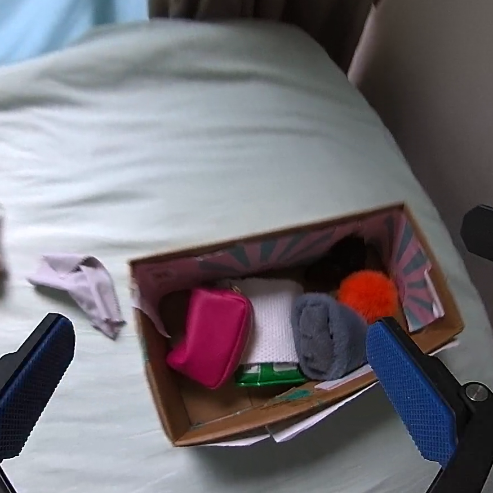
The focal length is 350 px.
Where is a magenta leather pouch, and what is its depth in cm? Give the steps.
Position in the image: (207, 356)
Edge pixels: (186, 325), (244, 348)
Size in pixels = √((244 − 186)² + (348 − 325)²) = 62 px
Physical size ≈ 6.0 cm
Depth = focal length × physical size ÷ size in pixels = 350 × 6.0 ÷ 62 = 33.9 cm
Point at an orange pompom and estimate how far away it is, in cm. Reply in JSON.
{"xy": [369, 292], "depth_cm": 34.9}
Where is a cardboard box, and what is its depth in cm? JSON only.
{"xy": [194, 414], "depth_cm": 32.5}
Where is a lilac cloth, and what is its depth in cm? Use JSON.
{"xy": [79, 274], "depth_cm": 38.7}
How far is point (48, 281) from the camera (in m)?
0.37
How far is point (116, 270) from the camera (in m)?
0.41
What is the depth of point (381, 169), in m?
0.52
